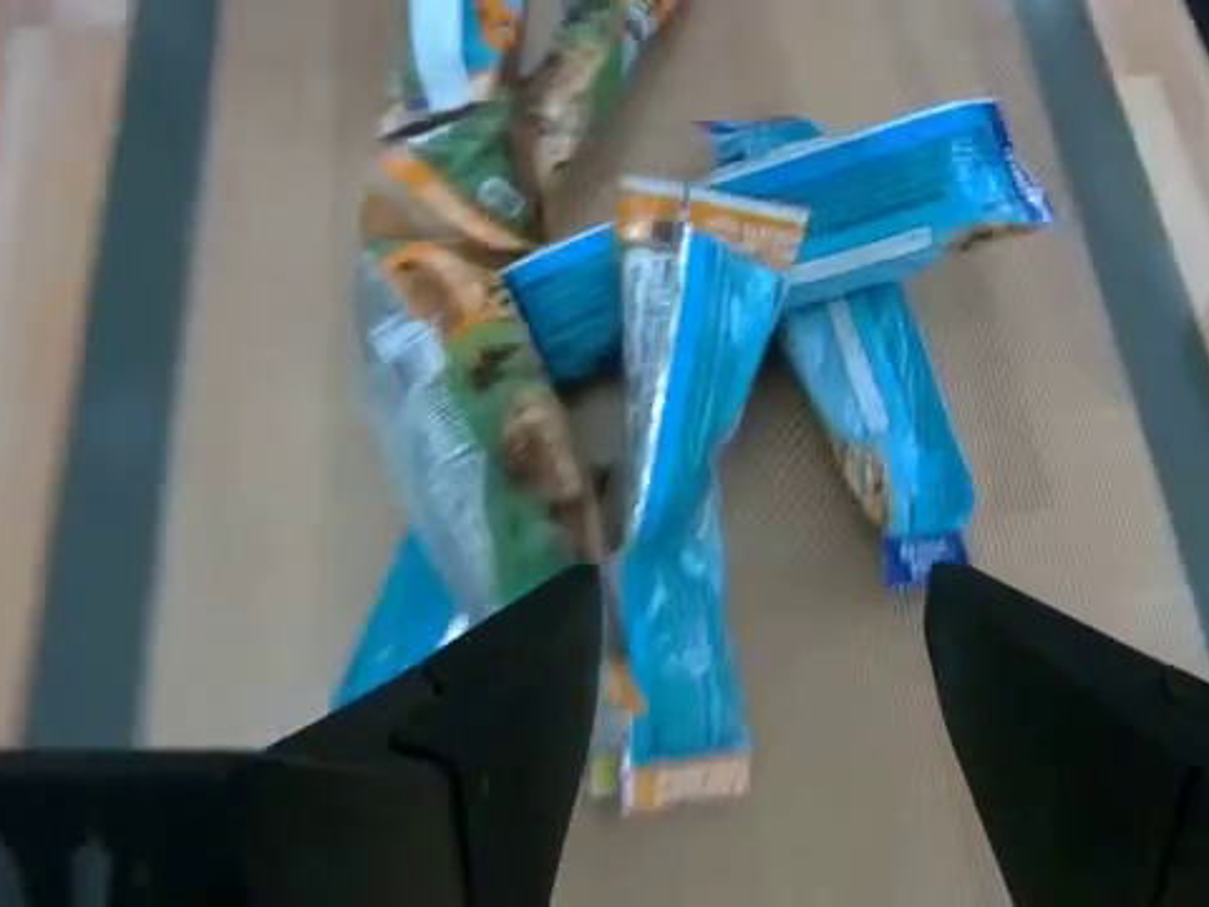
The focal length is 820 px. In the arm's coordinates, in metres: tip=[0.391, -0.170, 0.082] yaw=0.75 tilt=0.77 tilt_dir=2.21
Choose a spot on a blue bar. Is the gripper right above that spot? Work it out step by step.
Blue bar: pixel (678, 507)
Where the gripper would land: (716, 679)
Offset right in the picture ≈ -0.009 m
Offset up in the picture ≈ 0.032 m
Picture right, in the arm's axes = (cos(yaw), sin(yaw)) = (cos(0.75), sin(0.75)) = (0.732, 0.682)
Picture up, in the arm's axes = (-sin(yaw), cos(yaw)) = (-0.682, 0.732)
Move = offset right · picture right + offset up · picture up = -0.009 · (0.732, 0.682) + 0.032 · (-0.682, 0.732) = (-0.028, 0.017) m
Goal = tip + move = (0.391, -0.170) + (-0.028, 0.017) = (0.363, -0.153) m
Length of the move = √((-0.028)² + 0.017²) = 0.033 m
Lined up (within 0.02 m)? 0.033 ≥ 0.02, so no
